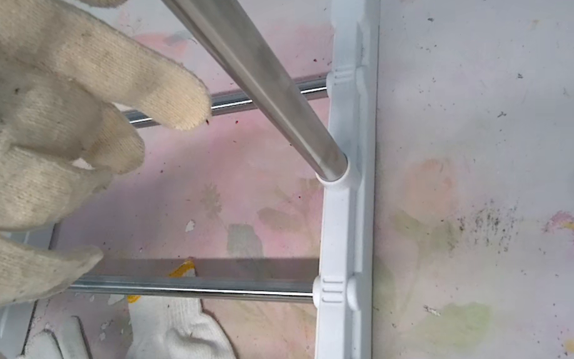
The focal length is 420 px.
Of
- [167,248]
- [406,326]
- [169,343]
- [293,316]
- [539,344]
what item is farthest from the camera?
[167,248]

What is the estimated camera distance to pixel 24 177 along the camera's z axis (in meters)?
0.160

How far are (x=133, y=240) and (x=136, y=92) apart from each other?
27.8 cm

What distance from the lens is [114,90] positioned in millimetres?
177

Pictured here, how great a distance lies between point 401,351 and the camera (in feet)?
0.955

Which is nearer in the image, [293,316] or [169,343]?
[293,316]

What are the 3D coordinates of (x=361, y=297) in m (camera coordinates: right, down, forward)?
(0.051, 0.076, 0.288)

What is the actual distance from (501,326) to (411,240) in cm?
7.7

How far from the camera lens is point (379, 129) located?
0.352m

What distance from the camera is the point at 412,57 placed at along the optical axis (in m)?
0.361

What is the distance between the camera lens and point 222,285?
35.5 cm

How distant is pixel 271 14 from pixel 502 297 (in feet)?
1.082

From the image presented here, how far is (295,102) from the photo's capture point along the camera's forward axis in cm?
22.5

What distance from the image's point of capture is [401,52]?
0.367 m

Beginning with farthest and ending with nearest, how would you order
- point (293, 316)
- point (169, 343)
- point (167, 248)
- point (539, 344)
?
point (167, 248) > point (169, 343) > point (293, 316) > point (539, 344)

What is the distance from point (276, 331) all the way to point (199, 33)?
9.07 inches

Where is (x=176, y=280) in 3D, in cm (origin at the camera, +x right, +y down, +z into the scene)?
(-9.9, 8.5, 37.4)

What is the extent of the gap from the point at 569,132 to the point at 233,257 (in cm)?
27.0

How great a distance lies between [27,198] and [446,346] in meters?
0.258

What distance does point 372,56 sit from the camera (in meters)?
0.358

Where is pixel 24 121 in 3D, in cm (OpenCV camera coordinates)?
(-9.9, -2.0, 15.8)

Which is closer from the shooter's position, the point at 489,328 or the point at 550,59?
the point at 489,328

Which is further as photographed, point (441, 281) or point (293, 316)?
point (293, 316)
